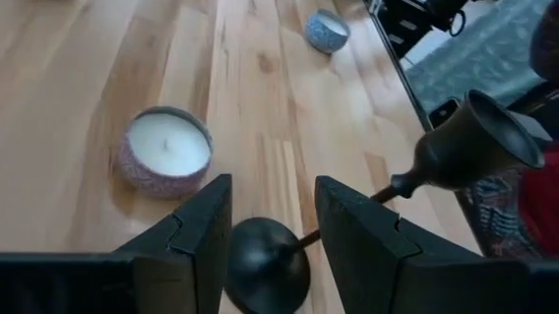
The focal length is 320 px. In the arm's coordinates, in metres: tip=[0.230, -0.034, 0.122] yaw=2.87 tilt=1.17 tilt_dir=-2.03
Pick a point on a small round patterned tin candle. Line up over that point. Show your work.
Small round patterned tin candle: pixel (166, 150)
Going straight down, the gripper lands at: (180, 305)
Offset right in the image ≈ -0.032 m
Offset up in the image ≈ 0.084 m
Image right, in the arm's axes = (cos(yaw), sin(yaw)) = (cos(2.87), sin(2.87)) = (-0.963, 0.268)
Image up, in the arm's axes = (-sin(yaw), cos(yaw)) = (-0.268, -0.963)
Move = offset right × image right + offset up × image up = -0.032 × (-0.963, 0.268) + 0.084 × (-0.268, -0.963) = (0.008, -0.089) m
Goal = tip + move = (0.230, -0.034) + (0.008, -0.089) = (0.238, -0.123) m
Length of the move = √(0.008² + (-0.089)²) = 0.089 m
Already lined up (within 0.02 m)? 0.089 ≥ 0.02, so no
